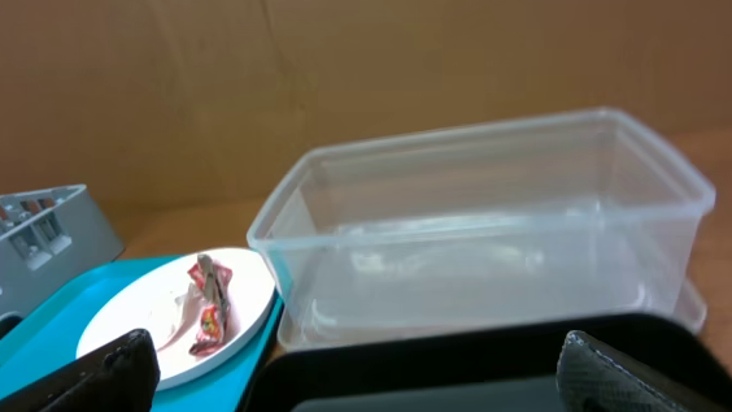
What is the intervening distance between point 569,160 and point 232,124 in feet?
1.47

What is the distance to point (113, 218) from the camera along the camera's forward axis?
28.12 inches

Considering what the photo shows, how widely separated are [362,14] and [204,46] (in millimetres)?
219

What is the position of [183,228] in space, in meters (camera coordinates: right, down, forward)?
(-0.274, 0.033, 0.624)

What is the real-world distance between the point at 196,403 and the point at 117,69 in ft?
1.61

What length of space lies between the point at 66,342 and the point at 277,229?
0.27 m

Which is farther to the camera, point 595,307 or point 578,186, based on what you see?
point 578,186

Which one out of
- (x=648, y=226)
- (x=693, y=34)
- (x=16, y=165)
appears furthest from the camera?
(x=16, y=165)

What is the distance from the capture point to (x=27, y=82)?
1.999 ft

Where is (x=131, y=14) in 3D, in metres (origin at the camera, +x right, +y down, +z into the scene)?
(-0.314, -0.256, 0.548)

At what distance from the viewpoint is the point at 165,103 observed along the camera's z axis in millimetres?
606

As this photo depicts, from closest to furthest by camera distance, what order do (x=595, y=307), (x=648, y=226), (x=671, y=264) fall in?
(x=648, y=226) → (x=671, y=264) → (x=595, y=307)

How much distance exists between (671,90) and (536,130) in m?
0.28

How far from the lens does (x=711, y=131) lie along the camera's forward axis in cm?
54.6

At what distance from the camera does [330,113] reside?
0.59 metres

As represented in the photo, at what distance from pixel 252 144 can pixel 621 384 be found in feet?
1.99

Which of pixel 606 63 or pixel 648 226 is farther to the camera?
pixel 606 63

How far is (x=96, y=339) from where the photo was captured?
0.39m

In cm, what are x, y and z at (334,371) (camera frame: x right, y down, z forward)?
(-2.2, 11.4, 29.3)

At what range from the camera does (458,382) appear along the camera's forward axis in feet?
0.95

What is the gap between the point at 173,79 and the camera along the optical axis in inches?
23.16

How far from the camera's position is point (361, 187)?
1.542ft

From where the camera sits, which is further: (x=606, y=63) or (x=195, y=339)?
(x=606, y=63)
